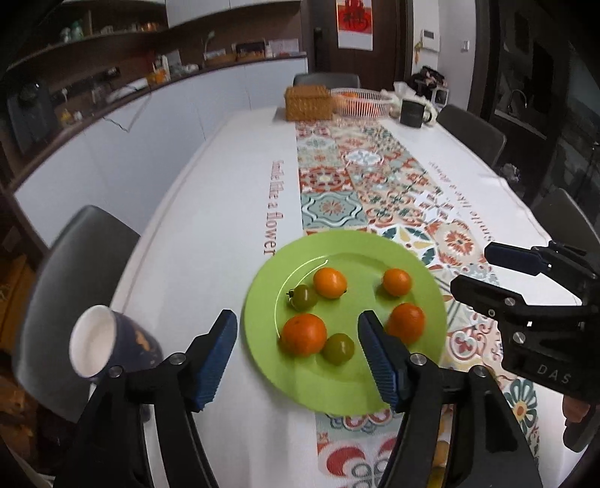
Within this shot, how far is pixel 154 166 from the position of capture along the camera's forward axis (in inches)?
39.50

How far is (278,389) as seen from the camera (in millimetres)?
196

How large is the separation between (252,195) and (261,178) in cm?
5.9

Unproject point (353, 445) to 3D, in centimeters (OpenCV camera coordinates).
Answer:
(5.1, 17.3, 15.3)

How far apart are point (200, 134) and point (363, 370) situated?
1.89 metres

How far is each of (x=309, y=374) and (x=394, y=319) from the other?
0.10 metres

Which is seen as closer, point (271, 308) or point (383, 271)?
point (271, 308)

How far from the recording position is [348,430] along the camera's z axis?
6.45 inches

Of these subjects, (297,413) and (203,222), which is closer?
(297,413)

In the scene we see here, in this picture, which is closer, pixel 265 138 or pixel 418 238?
pixel 418 238

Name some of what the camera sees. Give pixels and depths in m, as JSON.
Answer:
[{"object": "white basket", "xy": [360, 101], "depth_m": 0.643}, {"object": "wicker box", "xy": [308, 101], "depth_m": 0.627}, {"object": "dark blue cup", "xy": [109, 344], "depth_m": 0.142}, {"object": "dark mug", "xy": [413, 111], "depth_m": 0.608}, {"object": "green plate", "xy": [375, 248], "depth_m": 0.280}]

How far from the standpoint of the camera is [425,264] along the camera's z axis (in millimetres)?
279

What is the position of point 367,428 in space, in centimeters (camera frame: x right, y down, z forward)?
(6.5, 16.1, 16.2)

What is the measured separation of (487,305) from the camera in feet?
0.33

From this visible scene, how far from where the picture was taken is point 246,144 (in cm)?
57.7

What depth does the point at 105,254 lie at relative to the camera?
305mm

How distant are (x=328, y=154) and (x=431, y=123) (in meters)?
0.55

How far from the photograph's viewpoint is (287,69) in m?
1.28
